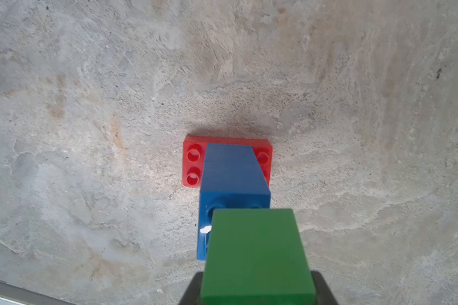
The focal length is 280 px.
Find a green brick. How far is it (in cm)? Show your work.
Position in the image: (258, 287)
Opposite edges: (202, 283), (313, 283)
Size in the image = 313 − 202 = 111 px
Physical size ≈ 3.1 cm
Distance = focal length × physical size / size in the image = 280 × 3.1 / 111 = 7.8 cm
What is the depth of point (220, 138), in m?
0.211
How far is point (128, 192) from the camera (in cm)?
21.3
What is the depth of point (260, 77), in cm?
20.8
